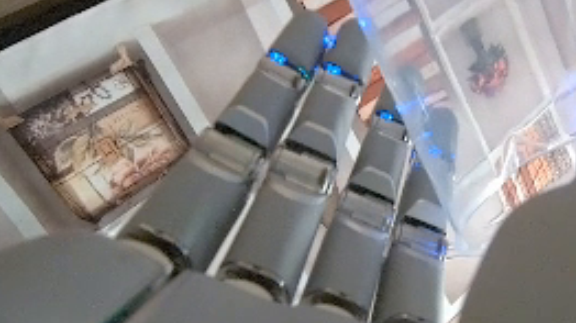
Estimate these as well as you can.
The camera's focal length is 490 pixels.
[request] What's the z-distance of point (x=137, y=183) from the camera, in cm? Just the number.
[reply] 60.9
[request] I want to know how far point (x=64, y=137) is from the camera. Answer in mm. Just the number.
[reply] 583
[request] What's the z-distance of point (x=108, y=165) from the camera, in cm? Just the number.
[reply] 59.9
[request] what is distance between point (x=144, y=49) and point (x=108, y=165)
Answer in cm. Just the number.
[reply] 12.3
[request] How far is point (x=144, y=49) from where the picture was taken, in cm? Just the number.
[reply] 59.5
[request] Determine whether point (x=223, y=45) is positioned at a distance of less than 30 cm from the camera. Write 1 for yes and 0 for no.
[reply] 0
